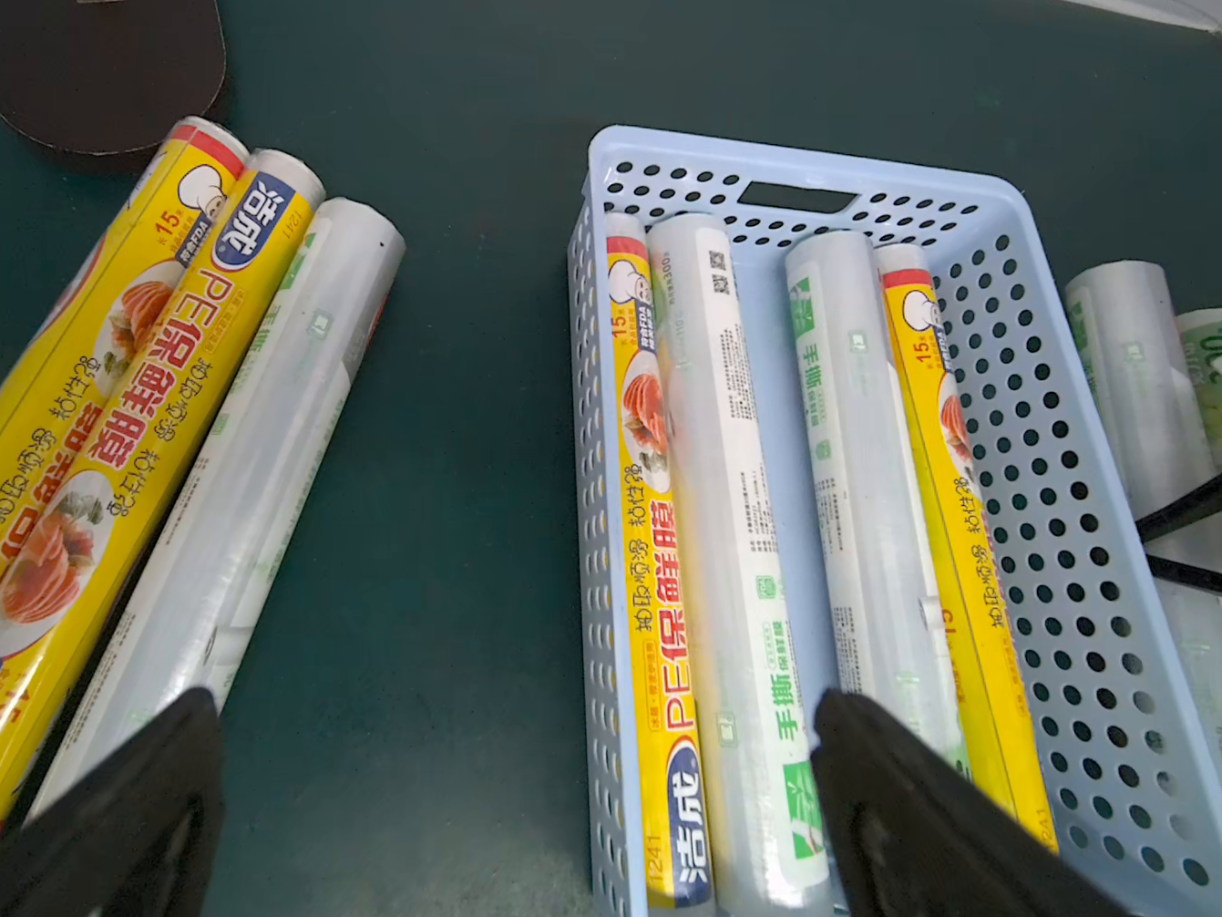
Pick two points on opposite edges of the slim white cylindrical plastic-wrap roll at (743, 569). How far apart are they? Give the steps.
True size ≈ 4.4 cm
Edges: (682, 578), (779, 564)
Size in the image = √((779 - 682)² + (578 - 564)²) = 98 px
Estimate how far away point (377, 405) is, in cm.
32.0
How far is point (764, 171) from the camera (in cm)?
32.2
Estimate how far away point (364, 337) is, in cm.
29.6
